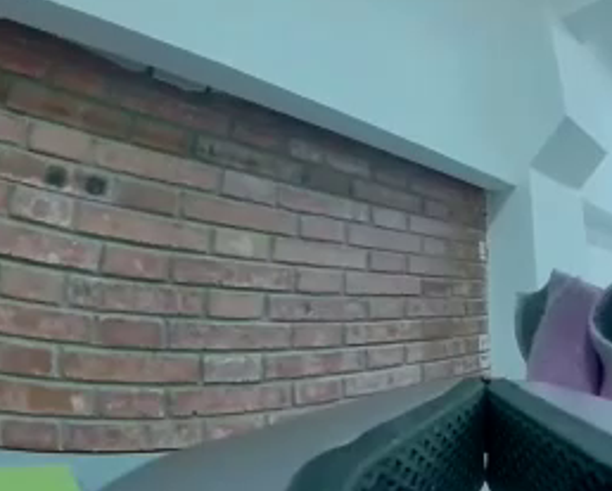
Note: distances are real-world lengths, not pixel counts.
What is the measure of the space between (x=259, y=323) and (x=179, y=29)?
1.858ft

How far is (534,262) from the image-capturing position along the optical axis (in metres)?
0.932

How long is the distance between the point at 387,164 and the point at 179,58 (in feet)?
1.865

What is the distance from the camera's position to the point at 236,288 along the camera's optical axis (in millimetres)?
766

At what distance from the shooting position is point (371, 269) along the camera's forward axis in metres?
0.903

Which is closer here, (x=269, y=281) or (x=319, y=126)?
(x=269, y=281)

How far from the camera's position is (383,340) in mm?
894

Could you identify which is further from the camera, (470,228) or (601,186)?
(601,186)

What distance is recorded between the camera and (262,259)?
794mm

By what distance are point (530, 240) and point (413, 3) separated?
0.821 meters

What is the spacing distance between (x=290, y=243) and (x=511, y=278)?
0.698m

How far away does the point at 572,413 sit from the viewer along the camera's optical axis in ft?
0.229

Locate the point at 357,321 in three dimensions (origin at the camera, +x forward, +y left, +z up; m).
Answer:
(0.868, -0.114, -0.182)

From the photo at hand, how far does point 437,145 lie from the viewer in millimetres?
863

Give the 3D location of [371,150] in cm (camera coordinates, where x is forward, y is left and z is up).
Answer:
(93.6, -16.2, 25.2)

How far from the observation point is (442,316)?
0.983 metres

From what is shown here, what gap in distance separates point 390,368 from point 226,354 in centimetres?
39.9

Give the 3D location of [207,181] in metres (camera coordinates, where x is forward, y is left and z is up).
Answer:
(0.760, 0.199, 0.122)

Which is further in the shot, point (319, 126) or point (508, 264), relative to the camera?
point (508, 264)

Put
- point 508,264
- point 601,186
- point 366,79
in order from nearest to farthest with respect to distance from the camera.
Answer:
point 366,79
point 508,264
point 601,186

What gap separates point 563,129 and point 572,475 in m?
1.186

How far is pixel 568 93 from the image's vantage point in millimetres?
867

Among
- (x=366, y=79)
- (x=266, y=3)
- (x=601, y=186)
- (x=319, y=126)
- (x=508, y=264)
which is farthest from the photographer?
(x=601, y=186)
